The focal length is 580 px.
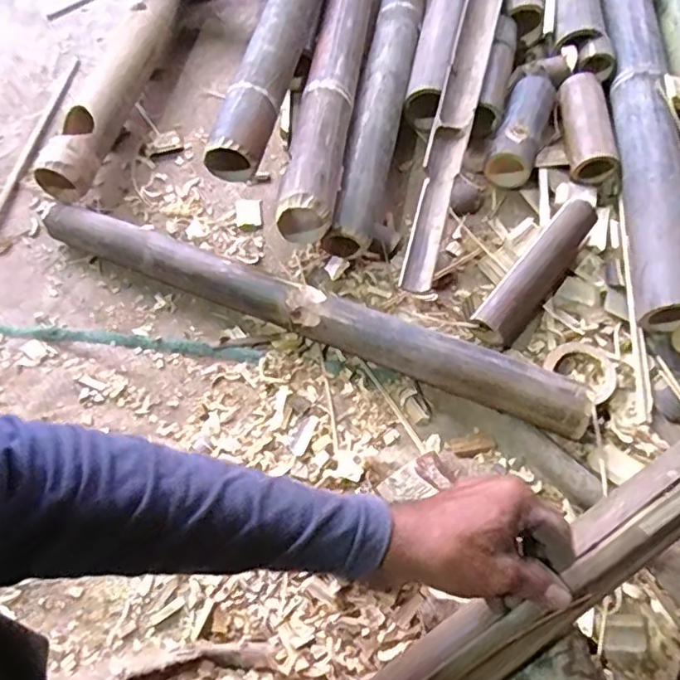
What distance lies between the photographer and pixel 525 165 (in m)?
0.715

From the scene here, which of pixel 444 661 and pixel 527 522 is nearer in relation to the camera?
pixel 527 522

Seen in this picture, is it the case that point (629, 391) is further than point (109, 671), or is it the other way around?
point (629, 391)

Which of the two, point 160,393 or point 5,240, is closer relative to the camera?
point 160,393

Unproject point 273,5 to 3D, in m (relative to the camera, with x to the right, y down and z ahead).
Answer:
(-0.083, -0.418, 0.721)

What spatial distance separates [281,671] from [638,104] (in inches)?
29.29

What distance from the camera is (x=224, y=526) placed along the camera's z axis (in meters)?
0.333

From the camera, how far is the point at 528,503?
0.386 meters

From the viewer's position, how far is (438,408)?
615 mm

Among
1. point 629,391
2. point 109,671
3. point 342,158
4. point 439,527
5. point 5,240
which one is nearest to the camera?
point 439,527

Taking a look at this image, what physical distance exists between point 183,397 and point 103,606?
0.215m

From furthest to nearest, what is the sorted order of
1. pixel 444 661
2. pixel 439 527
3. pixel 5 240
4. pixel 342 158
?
pixel 5 240 → pixel 342 158 → pixel 444 661 → pixel 439 527

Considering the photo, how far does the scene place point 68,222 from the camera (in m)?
0.683

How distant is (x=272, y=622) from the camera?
531mm

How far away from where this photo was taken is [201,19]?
2.942 feet

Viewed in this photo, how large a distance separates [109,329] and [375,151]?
377 mm

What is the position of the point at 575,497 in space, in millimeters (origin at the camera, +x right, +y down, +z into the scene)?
(222, 148, 546)

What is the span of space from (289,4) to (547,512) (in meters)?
0.657

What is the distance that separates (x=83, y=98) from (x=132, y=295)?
11.32 inches

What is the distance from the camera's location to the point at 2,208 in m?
0.767

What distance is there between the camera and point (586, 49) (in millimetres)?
751

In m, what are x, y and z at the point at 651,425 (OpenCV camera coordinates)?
(0.316, 0.086, 0.587)

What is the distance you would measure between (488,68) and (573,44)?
0.439 feet
